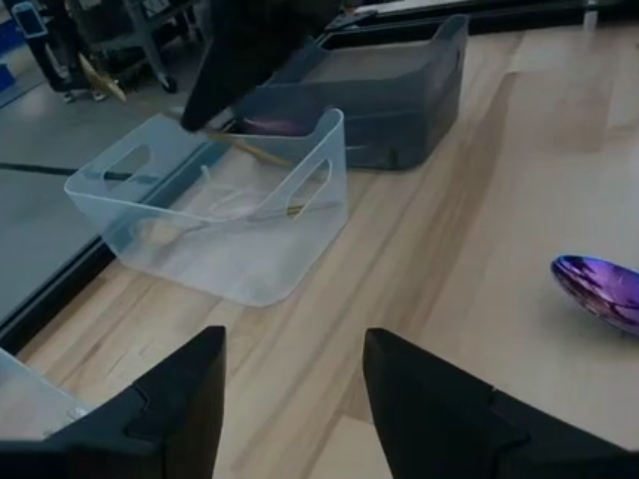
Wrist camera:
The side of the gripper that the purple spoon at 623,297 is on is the right.
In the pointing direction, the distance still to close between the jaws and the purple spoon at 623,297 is 0.12 m.
